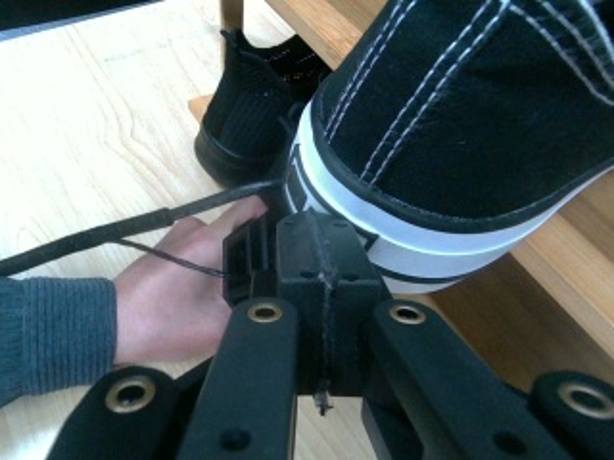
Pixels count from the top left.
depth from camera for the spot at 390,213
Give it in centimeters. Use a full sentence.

In camera coordinates, the spot at 390,213 has a depth of 12.9 centimeters.

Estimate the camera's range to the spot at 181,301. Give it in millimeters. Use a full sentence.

Seen from the camera, the spot at 181,301 lies at a depth of 239 millimeters.

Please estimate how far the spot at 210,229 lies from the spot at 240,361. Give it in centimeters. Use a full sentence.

As the crow flies, the spot at 210,229 to the spot at 240,361 is 19.5 centimeters.

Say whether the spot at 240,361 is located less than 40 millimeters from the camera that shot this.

nope

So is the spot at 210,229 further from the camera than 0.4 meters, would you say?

nope

